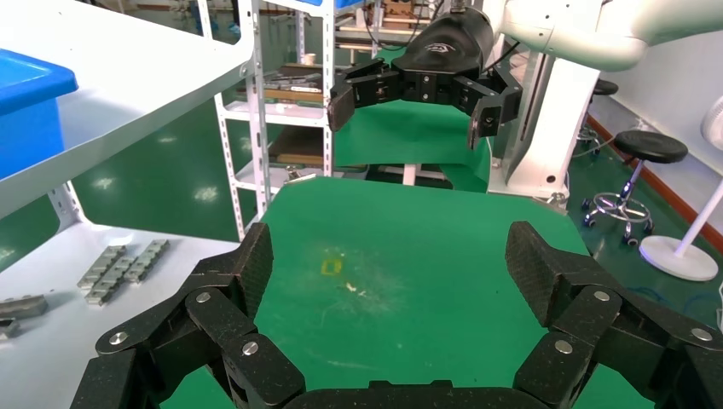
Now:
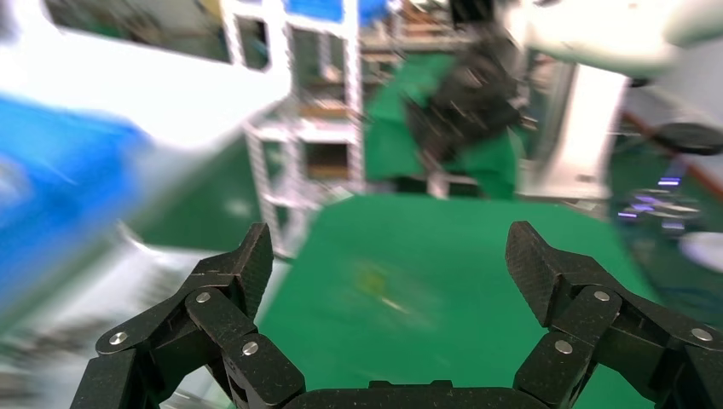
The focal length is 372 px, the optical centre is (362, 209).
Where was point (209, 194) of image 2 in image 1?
[170, 176]
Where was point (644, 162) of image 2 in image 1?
[603, 167]
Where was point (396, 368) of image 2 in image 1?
[360, 357]
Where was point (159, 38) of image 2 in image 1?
[122, 6]
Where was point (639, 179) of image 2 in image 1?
[595, 183]
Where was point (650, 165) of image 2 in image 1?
[607, 170]
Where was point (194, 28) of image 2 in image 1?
[163, 1]
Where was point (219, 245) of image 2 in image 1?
[175, 228]
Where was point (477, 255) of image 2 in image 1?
[446, 243]
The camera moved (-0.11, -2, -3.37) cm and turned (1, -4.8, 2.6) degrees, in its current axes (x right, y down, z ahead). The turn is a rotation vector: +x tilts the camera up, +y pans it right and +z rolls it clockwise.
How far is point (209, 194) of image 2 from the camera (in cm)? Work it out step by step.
In image 1: (170, 176)
Lens distortion: small
Without the rotation = (170, 176) rotated by (-1, 4.8, -2.6) degrees = (207, 191)
Parallax in y = 191 - 194 = -3 px, too small to triangulate
Depth: about 259.4 cm
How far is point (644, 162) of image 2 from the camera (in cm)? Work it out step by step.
In image 1: (603, 167)
Lens distortion: small
Without the rotation = (603, 167) rotated by (-1, 4.8, -2.6) degrees = (647, 159)
Parallax in x = 647 - 644 = 3 px, too small to triangulate
Depth: about 262.2 cm
